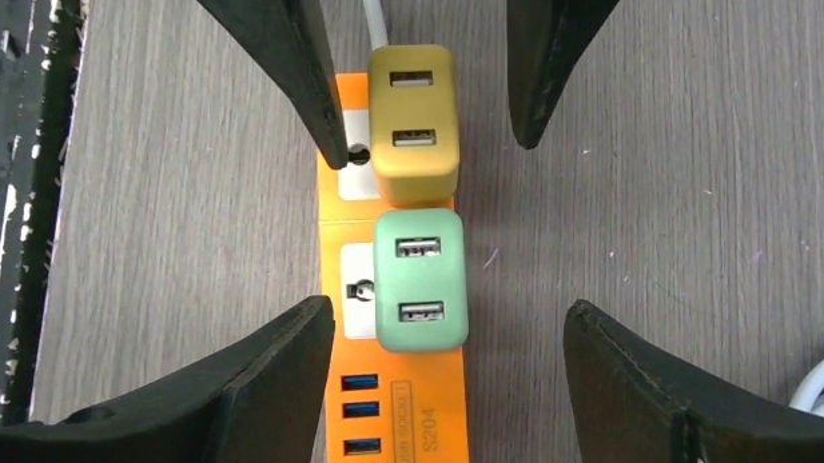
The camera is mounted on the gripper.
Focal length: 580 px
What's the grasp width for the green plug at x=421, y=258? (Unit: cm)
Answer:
around 2.5 cm
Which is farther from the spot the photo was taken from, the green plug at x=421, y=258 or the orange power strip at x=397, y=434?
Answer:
the orange power strip
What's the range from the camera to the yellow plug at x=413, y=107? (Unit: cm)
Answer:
around 16.6 cm
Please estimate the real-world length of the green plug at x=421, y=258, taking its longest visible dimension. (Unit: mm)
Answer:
around 39 mm
